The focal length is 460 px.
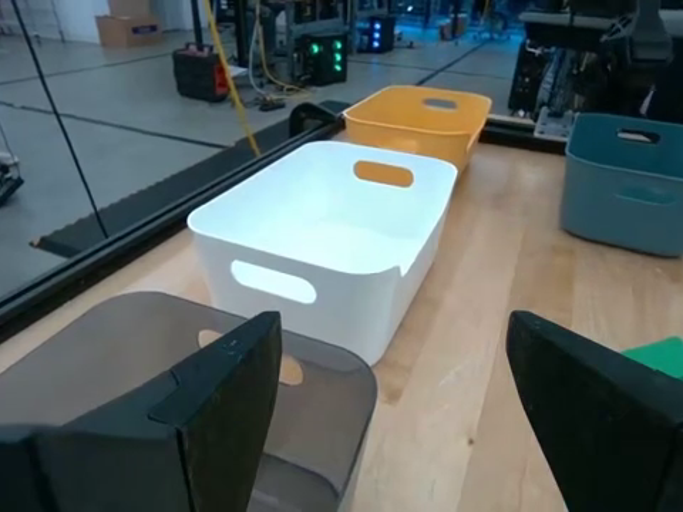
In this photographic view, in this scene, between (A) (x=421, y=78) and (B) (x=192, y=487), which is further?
(A) (x=421, y=78)

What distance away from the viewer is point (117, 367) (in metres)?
0.206

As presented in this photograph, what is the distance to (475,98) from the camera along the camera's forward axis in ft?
2.014

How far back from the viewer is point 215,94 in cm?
399.4

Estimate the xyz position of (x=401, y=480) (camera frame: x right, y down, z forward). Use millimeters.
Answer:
(30, 112, 227)

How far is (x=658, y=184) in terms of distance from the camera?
40.0 cm

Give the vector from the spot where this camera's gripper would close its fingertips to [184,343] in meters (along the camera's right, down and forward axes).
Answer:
(-0.088, 0.022, 0.113)

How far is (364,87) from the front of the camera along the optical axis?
436.8cm

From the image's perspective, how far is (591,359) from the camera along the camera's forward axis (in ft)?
0.258

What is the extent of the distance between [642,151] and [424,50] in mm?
5366

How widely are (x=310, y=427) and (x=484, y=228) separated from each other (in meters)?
0.313

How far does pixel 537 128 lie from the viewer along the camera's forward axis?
698 millimetres

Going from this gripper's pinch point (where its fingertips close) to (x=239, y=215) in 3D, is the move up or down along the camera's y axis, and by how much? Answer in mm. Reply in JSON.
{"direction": "up", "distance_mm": 49}

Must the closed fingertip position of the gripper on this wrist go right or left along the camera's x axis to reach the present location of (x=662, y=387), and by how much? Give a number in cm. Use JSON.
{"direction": "right", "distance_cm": 3.6}

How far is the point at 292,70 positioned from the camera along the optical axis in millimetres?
4709

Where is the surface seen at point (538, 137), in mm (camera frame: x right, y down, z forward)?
(287, -173, 665)

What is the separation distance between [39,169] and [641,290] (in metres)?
3.089

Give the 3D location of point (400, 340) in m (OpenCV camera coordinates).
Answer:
(0.040, 0.058, 0.315)

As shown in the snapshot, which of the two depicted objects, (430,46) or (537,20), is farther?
(430,46)

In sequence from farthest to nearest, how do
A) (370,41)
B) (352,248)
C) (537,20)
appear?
(370,41)
(537,20)
(352,248)

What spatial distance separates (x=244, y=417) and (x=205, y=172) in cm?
277.1

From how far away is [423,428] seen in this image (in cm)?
25.4

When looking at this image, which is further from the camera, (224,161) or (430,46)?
(430,46)

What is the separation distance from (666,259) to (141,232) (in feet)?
1.558

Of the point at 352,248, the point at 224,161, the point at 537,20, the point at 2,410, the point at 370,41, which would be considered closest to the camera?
the point at 2,410

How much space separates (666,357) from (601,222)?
0.648ft

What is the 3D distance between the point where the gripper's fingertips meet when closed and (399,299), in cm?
18.5
